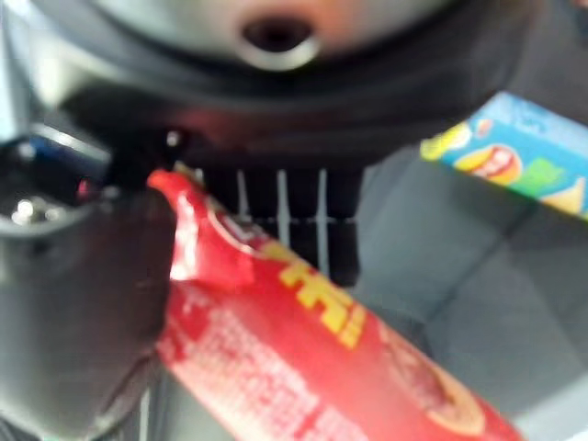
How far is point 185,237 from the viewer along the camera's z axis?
0.282 ft

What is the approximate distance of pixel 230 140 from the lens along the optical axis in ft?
0.20

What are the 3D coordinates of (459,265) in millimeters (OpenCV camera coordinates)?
(255, 55, 426)

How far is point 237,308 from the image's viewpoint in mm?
82

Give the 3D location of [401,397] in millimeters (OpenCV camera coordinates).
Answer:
(30, 47, 78)

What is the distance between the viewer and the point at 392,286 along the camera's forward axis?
1.570 ft

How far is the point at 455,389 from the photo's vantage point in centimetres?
8.4

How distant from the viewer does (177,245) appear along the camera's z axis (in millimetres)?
85

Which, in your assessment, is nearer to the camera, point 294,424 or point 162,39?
point 162,39

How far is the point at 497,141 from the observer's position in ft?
0.71

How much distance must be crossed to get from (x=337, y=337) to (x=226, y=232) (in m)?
0.05

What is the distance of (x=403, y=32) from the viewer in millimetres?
43

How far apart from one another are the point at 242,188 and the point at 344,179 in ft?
0.14

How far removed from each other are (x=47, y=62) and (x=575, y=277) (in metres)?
0.43

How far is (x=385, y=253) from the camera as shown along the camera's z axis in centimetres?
45.4

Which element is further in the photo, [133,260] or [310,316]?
[310,316]

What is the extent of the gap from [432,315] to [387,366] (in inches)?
18.55

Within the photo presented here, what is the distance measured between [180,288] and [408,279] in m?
0.45

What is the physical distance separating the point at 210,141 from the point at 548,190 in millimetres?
281

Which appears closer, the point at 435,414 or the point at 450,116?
the point at 450,116

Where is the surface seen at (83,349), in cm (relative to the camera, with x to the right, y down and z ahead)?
(-4.5, 2.5, 5.9)
